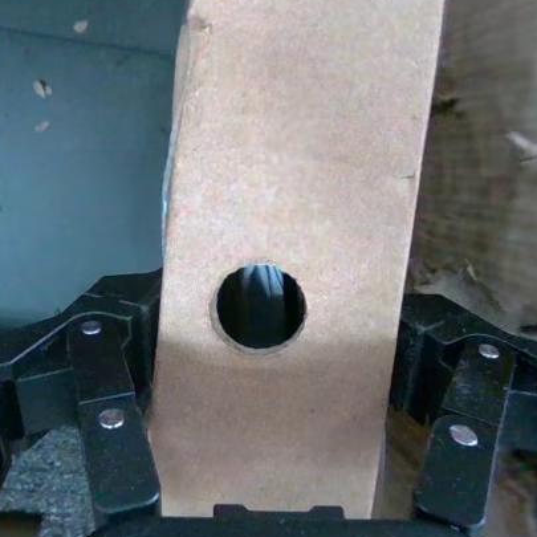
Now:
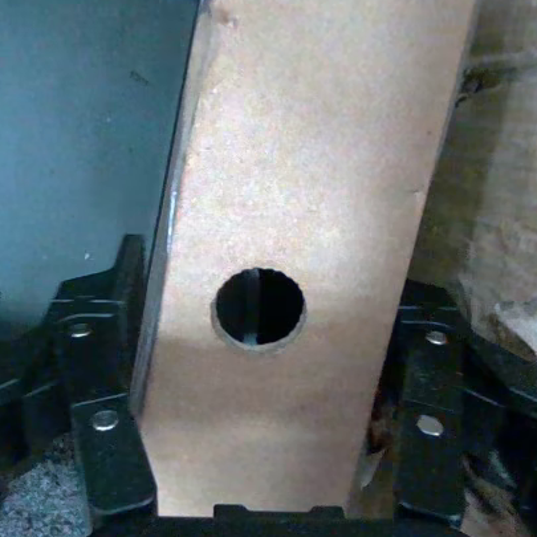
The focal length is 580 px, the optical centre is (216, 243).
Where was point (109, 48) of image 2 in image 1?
[142, 110]
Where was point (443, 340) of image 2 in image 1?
on the gripper
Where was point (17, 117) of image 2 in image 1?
[71, 168]
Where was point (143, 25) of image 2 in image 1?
[169, 91]
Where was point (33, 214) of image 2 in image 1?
[85, 245]
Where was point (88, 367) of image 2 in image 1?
on the gripper
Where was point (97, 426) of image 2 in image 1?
on the gripper
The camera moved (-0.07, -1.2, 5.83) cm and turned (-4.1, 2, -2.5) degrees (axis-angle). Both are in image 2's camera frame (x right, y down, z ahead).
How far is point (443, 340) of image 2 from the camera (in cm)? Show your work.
In image 1: it moves with the camera, so can't triangulate
Depth ≈ 11.8 cm
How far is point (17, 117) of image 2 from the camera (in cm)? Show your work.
In image 1: (71, 168)
Lens distortion: small
With the camera's turn undone = (71, 168) rotated by (4.1, -2, 2.5) degrees = (52, 118)
Parallax in x = 52 − 17 = 35 px
Pixels from centre = 52 − 216 = -164 px
Depth = (focal length × move right − pixels from centre × move ahead) / parallax = (580 × (-0.07) − (-164) × 5.83) / 35 = (-40.6 − (-956.12)) / 35 = 915.52 / 35 = 26.2 cm
